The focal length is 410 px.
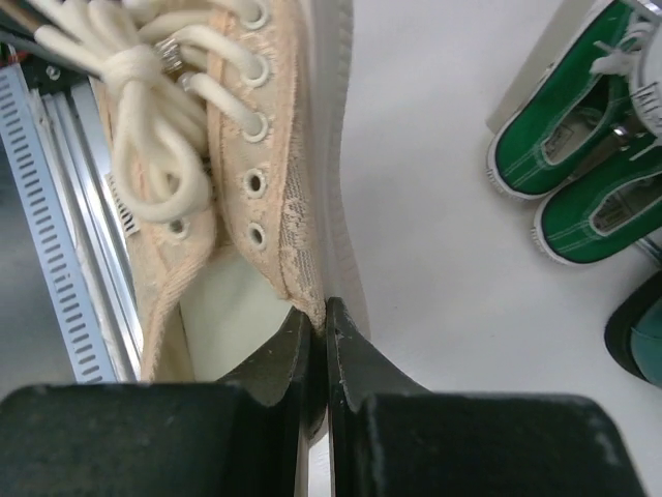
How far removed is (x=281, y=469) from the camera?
5.6cm

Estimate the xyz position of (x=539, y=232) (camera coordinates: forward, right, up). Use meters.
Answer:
(0.334, 0.173, 0.016)

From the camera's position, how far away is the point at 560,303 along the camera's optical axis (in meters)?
0.368

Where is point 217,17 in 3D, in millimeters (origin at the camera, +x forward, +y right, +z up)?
(123, -35, 72)

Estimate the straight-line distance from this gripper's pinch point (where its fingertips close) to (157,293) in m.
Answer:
0.058

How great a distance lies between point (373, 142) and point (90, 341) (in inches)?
13.52

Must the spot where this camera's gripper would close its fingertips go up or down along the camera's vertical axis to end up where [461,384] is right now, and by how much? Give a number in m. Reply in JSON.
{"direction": "down", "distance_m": 0.100}

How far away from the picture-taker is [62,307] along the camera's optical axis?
0.406 metres

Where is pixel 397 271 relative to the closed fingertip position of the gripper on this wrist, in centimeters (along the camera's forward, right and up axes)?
(23.5, 6.7, 0.1)

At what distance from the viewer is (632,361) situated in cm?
32.9

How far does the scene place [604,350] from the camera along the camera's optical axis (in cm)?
35.9

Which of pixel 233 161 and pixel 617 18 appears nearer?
pixel 233 161

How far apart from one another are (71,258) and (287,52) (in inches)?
15.60

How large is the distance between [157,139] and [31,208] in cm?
39.7

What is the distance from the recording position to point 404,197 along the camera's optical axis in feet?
1.287

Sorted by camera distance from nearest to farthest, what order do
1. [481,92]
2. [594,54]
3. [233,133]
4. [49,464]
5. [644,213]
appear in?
1. [49,464]
2. [233,133]
3. [644,213]
4. [594,54]
5. [481,92]

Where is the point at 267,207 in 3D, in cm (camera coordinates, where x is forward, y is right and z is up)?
(12.3, -1.9, 1.3)

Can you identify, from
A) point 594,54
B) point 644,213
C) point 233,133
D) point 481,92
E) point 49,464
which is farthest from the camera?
point 481,92

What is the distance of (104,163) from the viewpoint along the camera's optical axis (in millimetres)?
424

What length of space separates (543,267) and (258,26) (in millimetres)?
346

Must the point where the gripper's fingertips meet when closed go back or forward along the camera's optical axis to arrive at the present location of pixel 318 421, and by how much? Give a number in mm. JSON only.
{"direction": "back", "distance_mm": 35}

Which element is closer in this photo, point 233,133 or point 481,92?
point 233,133

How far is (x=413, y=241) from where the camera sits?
38.6 cm

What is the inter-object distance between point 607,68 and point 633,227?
0.115m

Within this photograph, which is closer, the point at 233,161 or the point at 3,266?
the point at 233,161

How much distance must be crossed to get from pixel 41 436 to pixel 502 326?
0.387m

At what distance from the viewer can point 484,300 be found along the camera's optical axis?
1.227ft
